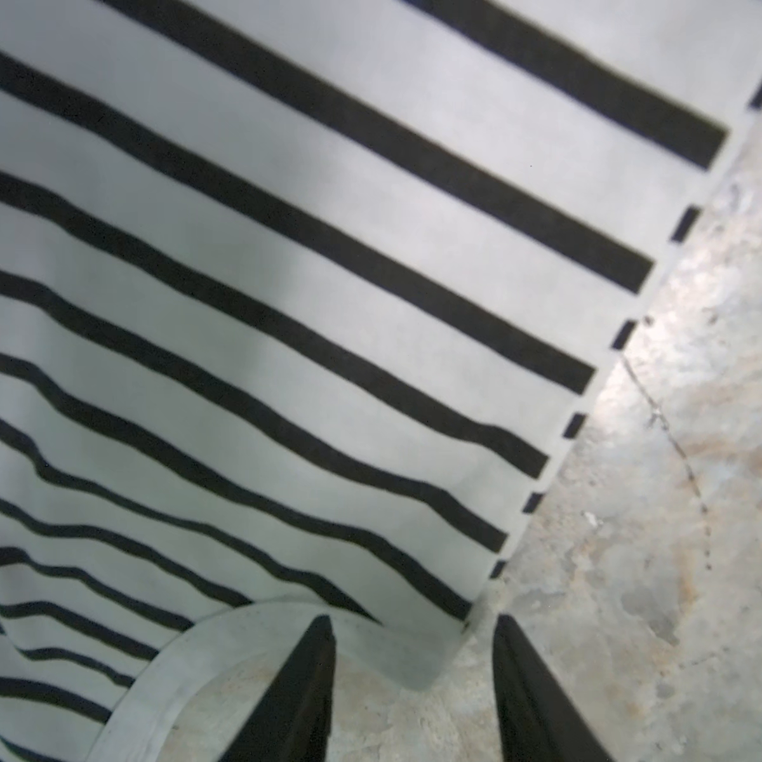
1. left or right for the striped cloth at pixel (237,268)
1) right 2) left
2
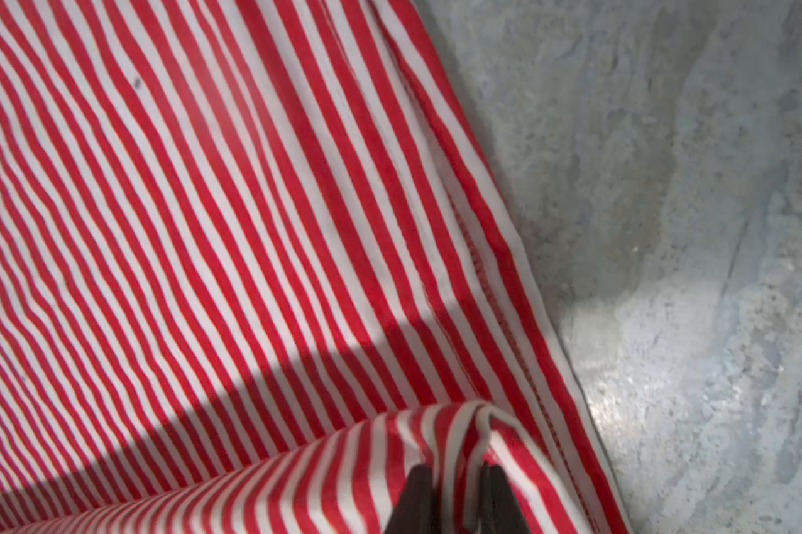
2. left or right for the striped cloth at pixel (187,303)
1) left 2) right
1
